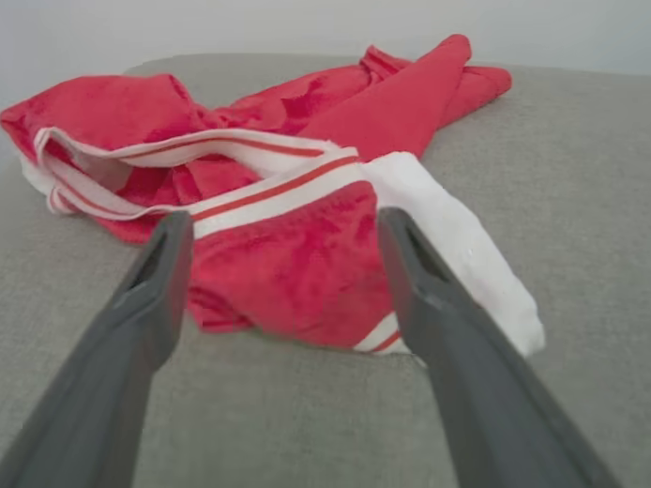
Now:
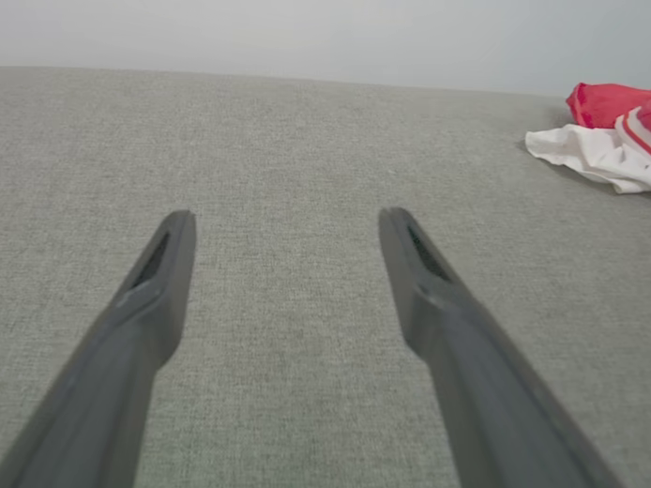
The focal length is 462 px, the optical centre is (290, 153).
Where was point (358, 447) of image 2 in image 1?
[629, 372]
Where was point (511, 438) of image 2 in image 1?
on the gripper
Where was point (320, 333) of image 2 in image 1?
[581, 279]
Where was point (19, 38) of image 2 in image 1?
[245, 26]
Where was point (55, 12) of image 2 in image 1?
[278, 4]
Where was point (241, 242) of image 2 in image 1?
[492, 198]
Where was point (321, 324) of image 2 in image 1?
[580, 272]
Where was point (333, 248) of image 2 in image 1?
[582, 212]
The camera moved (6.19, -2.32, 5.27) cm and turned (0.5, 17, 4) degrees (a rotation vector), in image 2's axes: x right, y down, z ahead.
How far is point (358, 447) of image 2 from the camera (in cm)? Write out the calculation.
In image 1: (629, 372)
Lens distortion: too large to triangulate
Estimated depth ≈ 16.8 cm
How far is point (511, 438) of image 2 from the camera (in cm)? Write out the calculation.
In image 1: it moves with the camera, so can't triangulate
Estimated depth ≈ 5.7 cm
